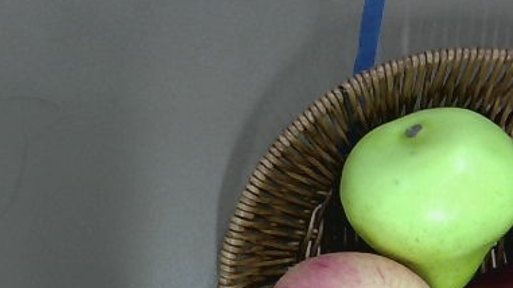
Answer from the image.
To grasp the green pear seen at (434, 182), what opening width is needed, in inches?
2.7in
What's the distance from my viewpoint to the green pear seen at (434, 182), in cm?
25.5cm
